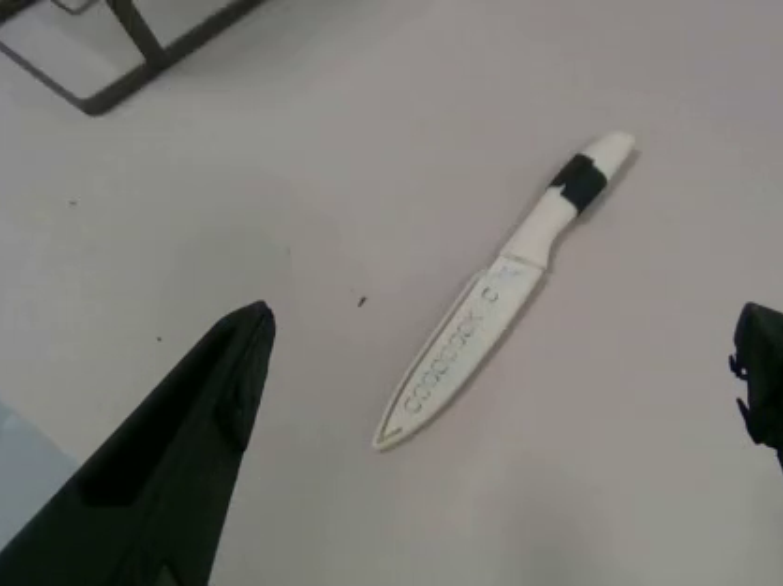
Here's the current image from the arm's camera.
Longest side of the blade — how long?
4.1 inches.
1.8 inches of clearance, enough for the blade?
Yes.
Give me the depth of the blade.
10.8 inches.
